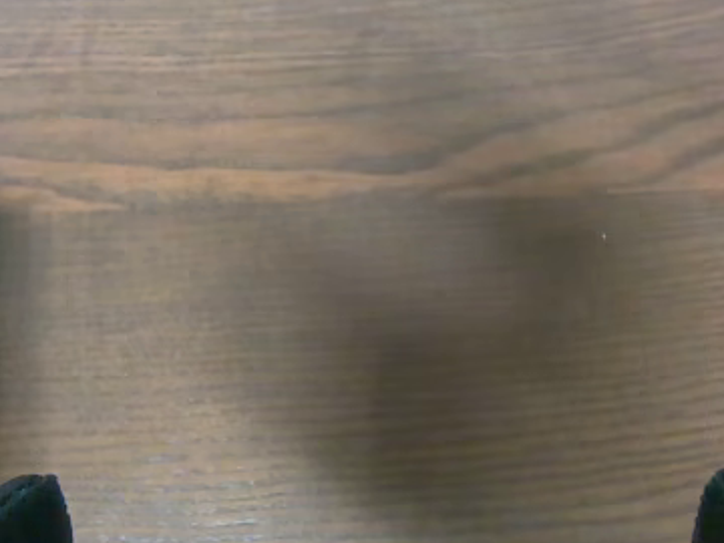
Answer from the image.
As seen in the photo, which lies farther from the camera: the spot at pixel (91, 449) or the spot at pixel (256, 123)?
the spot at pixel (256, 123)
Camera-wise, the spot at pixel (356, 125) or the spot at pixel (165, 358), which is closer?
the spot at pixel (165, 358)
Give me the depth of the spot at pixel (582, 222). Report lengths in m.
0.289 meters
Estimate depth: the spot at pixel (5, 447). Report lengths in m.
0.244 meters
